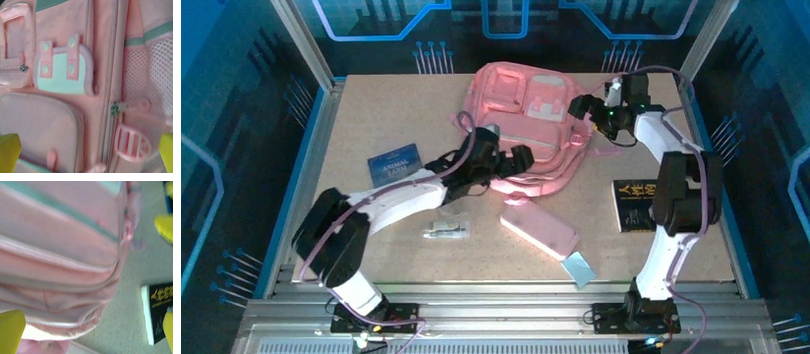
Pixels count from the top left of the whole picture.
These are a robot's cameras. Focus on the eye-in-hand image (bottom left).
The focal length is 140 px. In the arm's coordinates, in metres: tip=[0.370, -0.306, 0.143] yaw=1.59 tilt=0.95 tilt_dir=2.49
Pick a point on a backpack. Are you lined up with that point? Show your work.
Backpack: pixel (48, 252)
Spot straight below the gripper: (47, 310)
Error right in the image ≈ -0.008 m
Error up in the image ≈ 0.061 m
Image right, in the arm's axes = (cos(yaw), sin(yaw)) = (cos(1.59), sin(1.59)) = (-0.019, 1.000)
Image up, in the arm's axes = (-sin(yaw), cos(yaw)) = (-1.000, -0.019)
Move = error right * image right + error up * image up = -0.008 * (-0.019, 1.000) + 0.061 * (-1.000, -0.019) = (-0.061, -0.009) m
Goal = tip + move = (0.370, -0.306) + (-0.061, -0.009) = (0.309, -0.315) m
Distance to move = sqrt((-0.061)^2 + (-0.009)^2) = 0.062 m
Lined up (within 0.02 m)? 0.062 >= 0.02, so no
